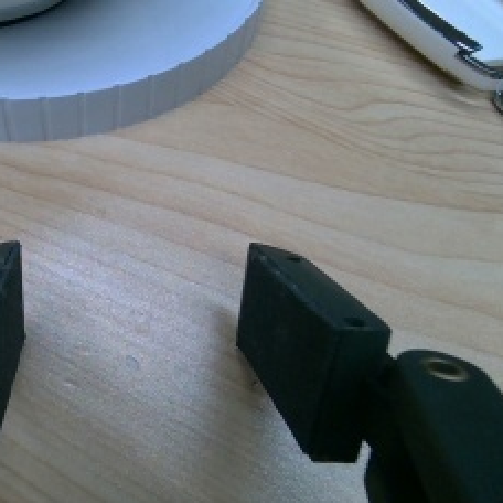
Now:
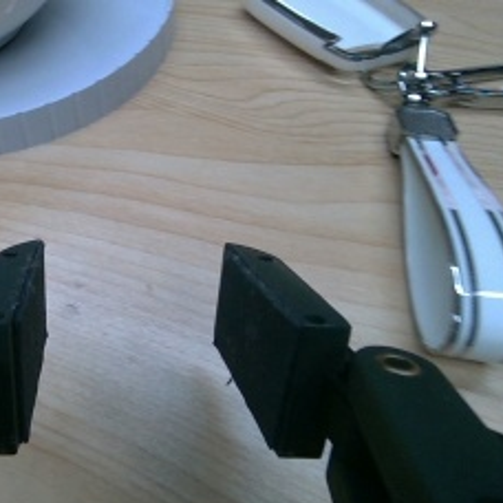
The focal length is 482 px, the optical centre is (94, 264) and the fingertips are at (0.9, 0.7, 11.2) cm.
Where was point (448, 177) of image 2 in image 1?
out of view
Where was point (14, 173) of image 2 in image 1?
[63, 167]
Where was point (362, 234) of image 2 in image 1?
[497, 306]
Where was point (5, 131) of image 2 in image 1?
[58, 112]
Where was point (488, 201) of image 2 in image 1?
out of view
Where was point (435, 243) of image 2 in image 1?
out of view
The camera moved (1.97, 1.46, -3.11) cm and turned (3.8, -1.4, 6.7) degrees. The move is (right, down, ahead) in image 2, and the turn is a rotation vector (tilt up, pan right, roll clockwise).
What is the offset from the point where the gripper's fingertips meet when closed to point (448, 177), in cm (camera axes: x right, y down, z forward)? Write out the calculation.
Match in image 1: out of view, so can't triangulate
Depth ≈ 13.0 cm
Right of the camera ≈ 9.7 cm
Down from the camera ≈ -2.4 cm
From the fingertips = (right, down, depth) - fingertips = (9.7, -2.4, 13.0) - (0.9, 0.7, 11.2) = (8.8, -3.1, 1.8) cm
Between the fingers? no
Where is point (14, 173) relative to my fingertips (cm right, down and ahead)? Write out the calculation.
Match in image 1: (63, 167)
Lens distortion: small
Without the rotation = (63, 167) rotated by (-3.8, 1.4, -6.7) degrees = (66, 203)
Parallax in x = 66 - 14 = 52 px
Pixels from centre = 66 - 94 = -28 px
Depth = (focal length × move right - pixels from centre × move ahead) / parallax = (482 × 1.97 - (-28) × (-3.11)) / 52 = (949.54 - 87.08) / 52 = 862.46 / 52 = 16.6 cm
Right of the camera = (x - centre x) × depth / focal length = (14 - 94) × 16.6 / 482 = -2.8 cm
Down from the camera = (y - centre y) × depth / focal length = (173 - 264) × 16.6 / 482 = -3.1 cm
From the fingertips = (right, down, depth) - fingertips = (-2.8, -3.1, 16.6) - (0.9, 0.7, 11.2) = (-3.7, -3.8, 5.4) cm
Between the fingers? no
